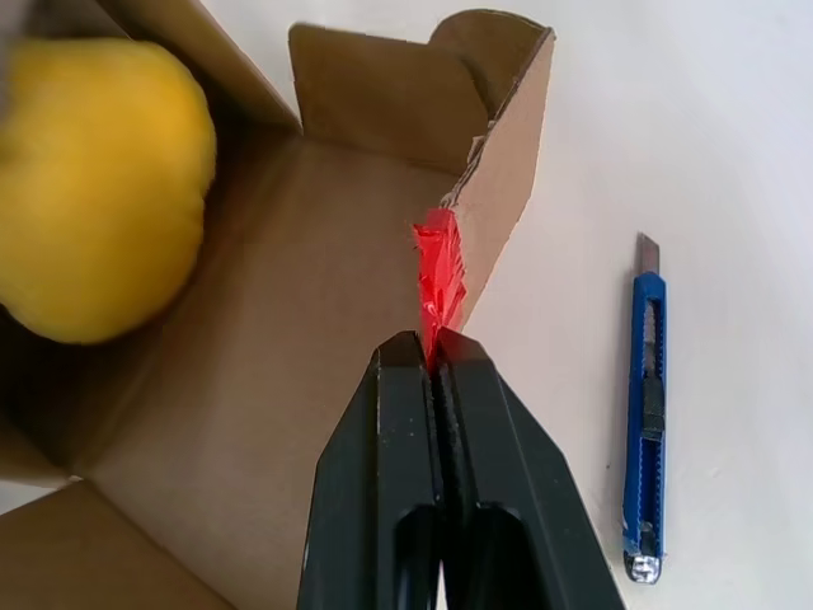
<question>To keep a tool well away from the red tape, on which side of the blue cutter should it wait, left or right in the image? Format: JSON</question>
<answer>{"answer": "right"}</answer>
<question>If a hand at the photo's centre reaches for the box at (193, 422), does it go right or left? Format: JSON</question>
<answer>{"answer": "left"}</answer>
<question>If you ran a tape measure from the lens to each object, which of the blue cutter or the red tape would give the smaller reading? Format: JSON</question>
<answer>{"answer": "the red tape"}</answer>
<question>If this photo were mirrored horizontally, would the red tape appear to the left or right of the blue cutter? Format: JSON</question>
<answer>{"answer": "right"}</answer>
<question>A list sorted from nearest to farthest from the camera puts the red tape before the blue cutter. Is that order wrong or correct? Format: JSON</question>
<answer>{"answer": "correct"}</answer>
